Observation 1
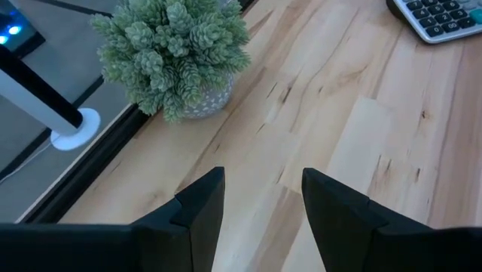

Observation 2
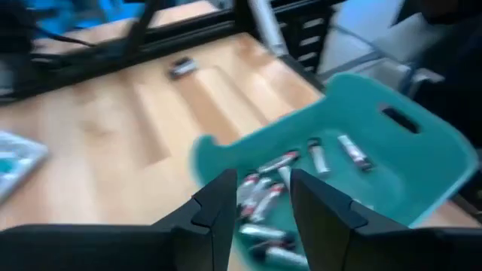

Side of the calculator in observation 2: left.
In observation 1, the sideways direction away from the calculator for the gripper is left.
